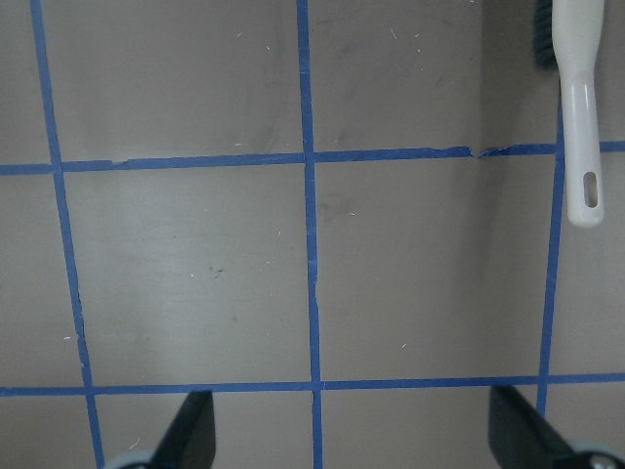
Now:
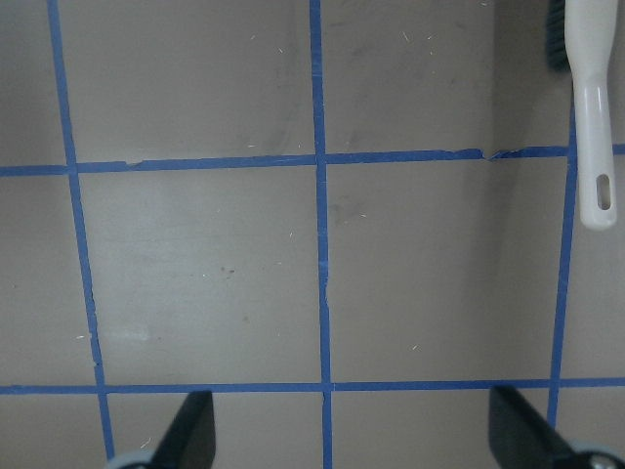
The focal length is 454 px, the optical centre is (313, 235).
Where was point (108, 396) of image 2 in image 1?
[96, 397]
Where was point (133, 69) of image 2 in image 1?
[118, 67]
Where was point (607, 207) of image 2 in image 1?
[595, 205]
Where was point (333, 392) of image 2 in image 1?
[323, 391]
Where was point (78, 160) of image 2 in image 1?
[63, 159]
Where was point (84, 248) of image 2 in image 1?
[70, 248]
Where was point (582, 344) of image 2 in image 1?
[570, 341]
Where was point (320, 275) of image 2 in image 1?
[309, 273]
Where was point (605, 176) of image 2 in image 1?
[593, 174]
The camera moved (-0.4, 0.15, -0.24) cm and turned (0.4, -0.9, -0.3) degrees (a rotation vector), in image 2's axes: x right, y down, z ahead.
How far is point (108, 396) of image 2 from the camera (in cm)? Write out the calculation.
Match in image 1: (96, 397)
Lens distortion: small
Corrected for the turn = (96, 397) rotated by (-0.4, 0.9, 0.3) degrees = (103, 398)
Disparity in x = 103 − 108 = -5 px, too small to triangulate
Depth by eye ≈ 49.8 cm
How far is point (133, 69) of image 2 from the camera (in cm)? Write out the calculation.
Match in image 1: (118, 67)
Lens distortion: small
Corrected for the turn = (118, 67) rotated by (-0.4, 0.9, 0.3) degrees = (128, 71)
Disparity in x = 128 − 133 = -5 px, too small to triangulate
Depth by eye ≈ 42.5 cm
